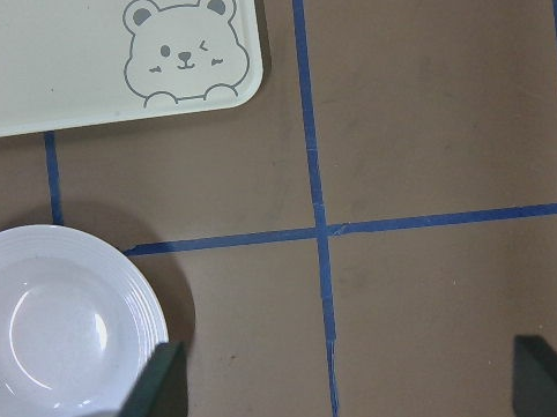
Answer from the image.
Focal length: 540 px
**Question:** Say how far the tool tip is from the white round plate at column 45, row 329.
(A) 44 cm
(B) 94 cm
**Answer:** (A)

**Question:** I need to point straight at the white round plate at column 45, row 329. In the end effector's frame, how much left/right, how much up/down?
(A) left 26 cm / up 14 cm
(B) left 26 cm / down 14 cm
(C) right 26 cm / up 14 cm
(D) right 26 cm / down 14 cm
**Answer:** (B)

